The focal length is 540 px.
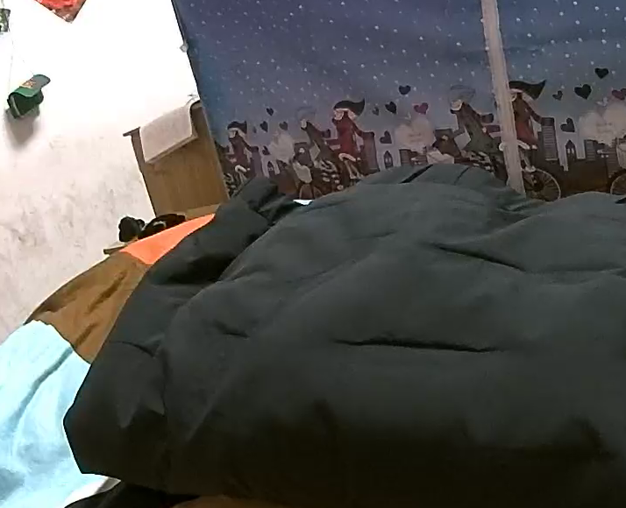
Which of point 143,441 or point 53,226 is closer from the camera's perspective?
point 143,441

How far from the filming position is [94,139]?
2258 millimetres

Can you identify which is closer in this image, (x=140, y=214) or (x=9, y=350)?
(x=9, y=350)

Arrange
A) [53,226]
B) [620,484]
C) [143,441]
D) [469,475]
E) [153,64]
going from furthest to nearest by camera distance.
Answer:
[153,64] > [53,226] > [143,441] > [469,475] > [620,484]

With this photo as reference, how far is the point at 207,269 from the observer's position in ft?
1.379

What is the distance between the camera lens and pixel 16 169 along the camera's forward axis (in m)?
2.008

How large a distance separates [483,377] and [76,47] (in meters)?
2.546

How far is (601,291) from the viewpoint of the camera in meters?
0.232

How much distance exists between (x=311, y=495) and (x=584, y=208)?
0.242 meters

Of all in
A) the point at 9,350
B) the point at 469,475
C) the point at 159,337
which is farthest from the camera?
the point at 9,350

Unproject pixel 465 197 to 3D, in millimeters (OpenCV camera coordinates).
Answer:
(97, -39, 343)

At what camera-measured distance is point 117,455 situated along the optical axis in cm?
32.0

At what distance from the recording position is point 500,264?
0.888ft

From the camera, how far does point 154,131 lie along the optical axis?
1.638m

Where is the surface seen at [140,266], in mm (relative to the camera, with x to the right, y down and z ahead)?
(-221, 6, 670)

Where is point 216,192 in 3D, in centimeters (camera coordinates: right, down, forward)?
(-29.0, -19.1, 158.4)

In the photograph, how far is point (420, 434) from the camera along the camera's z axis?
0.217 metres

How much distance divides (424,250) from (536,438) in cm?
12.2

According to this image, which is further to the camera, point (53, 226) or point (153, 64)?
point (153, 64)

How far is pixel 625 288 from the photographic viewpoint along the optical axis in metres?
0.231

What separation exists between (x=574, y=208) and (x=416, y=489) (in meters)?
0.211

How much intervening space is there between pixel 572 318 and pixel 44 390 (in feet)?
1.716

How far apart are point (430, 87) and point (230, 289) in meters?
0.805
